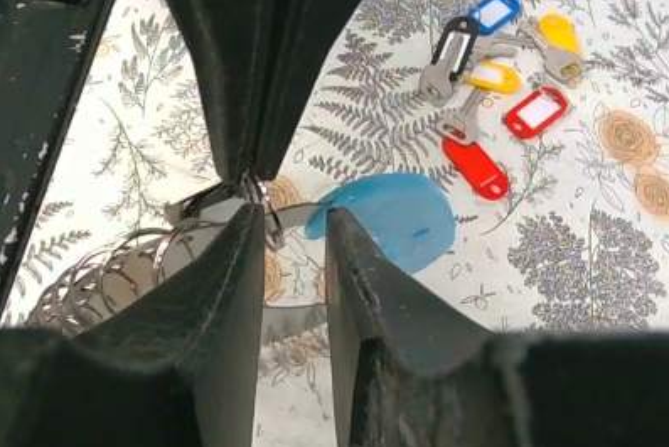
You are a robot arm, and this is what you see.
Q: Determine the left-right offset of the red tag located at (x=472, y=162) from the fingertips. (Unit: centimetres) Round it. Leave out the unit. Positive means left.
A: -10
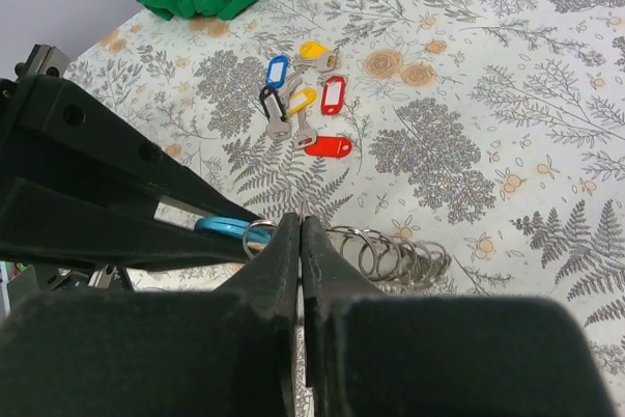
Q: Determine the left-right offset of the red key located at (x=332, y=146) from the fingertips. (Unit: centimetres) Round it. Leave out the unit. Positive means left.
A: -3
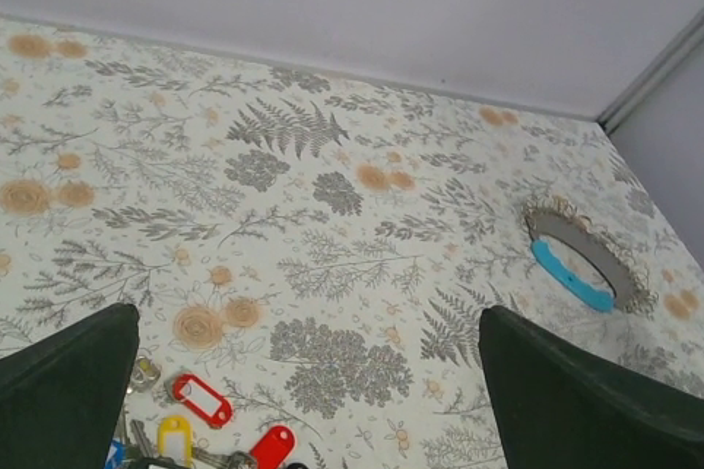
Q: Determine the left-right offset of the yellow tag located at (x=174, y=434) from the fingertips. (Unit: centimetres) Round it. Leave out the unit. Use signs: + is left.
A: 10
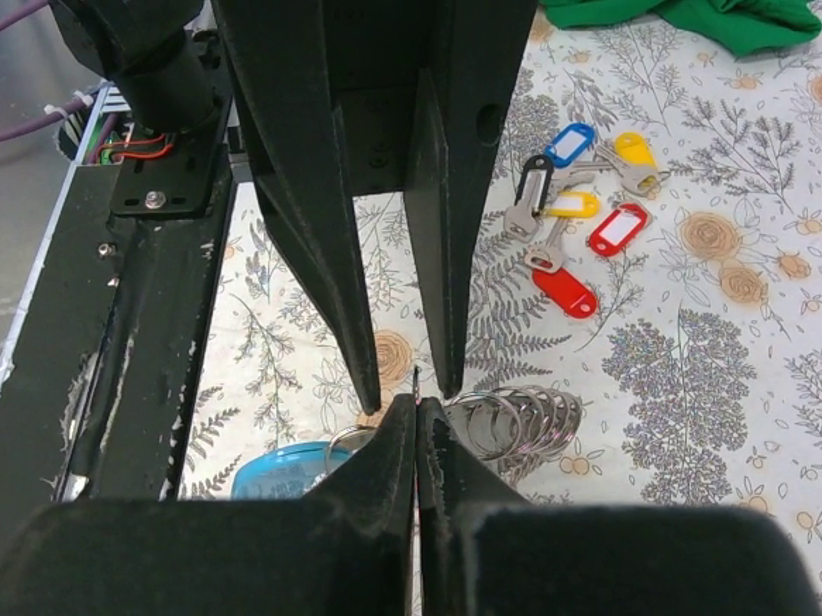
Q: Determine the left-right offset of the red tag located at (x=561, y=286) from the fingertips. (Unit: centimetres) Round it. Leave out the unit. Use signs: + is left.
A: -9
